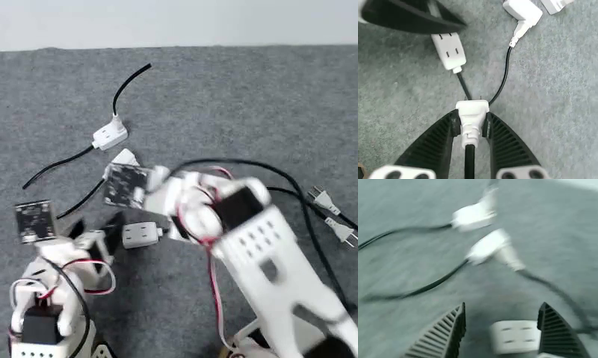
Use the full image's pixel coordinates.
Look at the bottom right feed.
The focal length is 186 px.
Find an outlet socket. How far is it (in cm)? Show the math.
Pixel: (514, 337)
Edges: (515, 320), (516, 353)
Apparent size = √((516 - 515)² + (353 - 320)²) = 33 px
Physical size ≈ 3.1 cm
Depth = focal length · physical size / apparent size = 186 · 3.1 / 33 = 17.5 cm
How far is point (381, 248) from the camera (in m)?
0.218
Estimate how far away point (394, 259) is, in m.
0.215
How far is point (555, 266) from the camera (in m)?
0.276
